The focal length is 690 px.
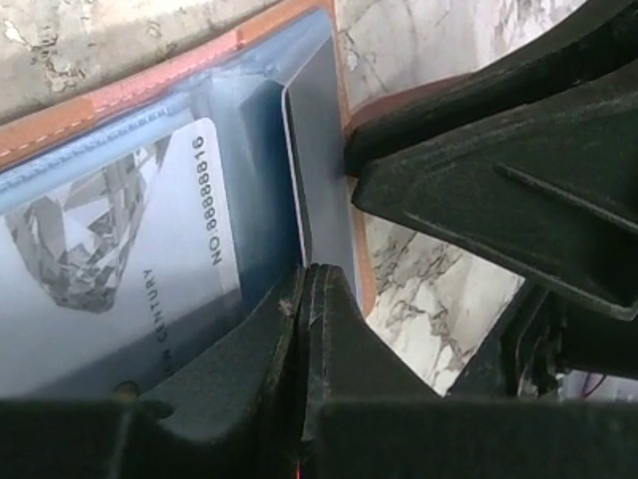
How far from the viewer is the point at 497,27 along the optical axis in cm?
32.0

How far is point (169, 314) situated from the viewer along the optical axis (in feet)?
0.438

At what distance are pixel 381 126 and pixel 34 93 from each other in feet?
0.324

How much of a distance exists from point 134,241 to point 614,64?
0.145 m

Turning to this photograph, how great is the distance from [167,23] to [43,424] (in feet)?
0.396

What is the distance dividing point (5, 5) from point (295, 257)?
82 mm

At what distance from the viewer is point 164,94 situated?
13.2cm

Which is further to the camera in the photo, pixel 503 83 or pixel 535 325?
pixel 535 325

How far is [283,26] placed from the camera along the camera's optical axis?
0.165m

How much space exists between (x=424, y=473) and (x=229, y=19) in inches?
5.59

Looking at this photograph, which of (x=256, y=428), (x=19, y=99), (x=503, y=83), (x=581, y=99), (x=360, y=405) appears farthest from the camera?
(x=503, y=83)

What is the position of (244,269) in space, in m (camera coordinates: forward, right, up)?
(0.151, -0.016, -0.006)

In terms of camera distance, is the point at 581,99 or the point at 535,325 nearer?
the point at 581,99

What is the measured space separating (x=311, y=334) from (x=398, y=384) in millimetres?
21

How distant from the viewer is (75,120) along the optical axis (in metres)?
0.118

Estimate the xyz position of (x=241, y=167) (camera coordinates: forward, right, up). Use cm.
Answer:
(14.7, -1.7, 1.5)

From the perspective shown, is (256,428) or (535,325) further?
(535,325)

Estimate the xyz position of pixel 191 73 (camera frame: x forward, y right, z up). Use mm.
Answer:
(140, -26, 34)

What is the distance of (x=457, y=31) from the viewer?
0.278 m

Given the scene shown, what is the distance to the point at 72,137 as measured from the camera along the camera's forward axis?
0.116m

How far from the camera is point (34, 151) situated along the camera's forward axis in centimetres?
11.1

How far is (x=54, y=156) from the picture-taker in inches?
4.41

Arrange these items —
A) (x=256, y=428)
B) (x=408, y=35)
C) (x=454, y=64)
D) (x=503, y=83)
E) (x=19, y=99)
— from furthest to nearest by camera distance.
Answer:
1. (x=454, y=64)
2. (x=408, y=35)
3. (x=503, y=83)
4. (x=19, y=99)
5. (x=256, y=428)
